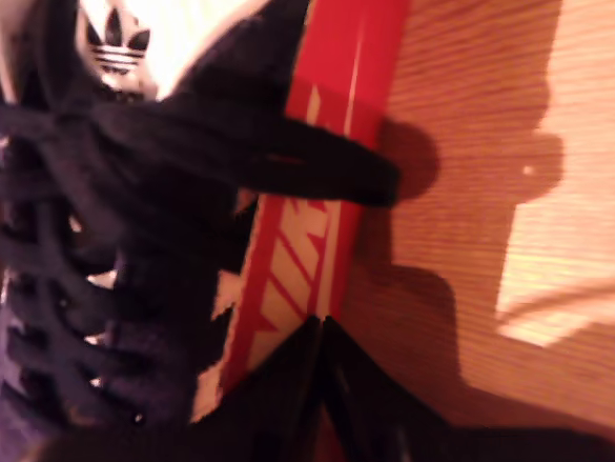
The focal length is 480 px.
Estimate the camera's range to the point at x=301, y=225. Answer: 12.1 cm
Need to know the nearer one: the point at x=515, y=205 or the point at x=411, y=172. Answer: the point at x=515, y=205
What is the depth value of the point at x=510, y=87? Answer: 14.6 cm
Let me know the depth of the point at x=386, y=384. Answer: 9.2 cm
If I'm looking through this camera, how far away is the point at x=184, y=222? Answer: 10.8 cm
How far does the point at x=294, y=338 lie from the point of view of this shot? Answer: 11.4 cm
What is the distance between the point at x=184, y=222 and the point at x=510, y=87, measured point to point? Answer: 10.6 cm
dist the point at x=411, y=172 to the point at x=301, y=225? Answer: 5.9 cm
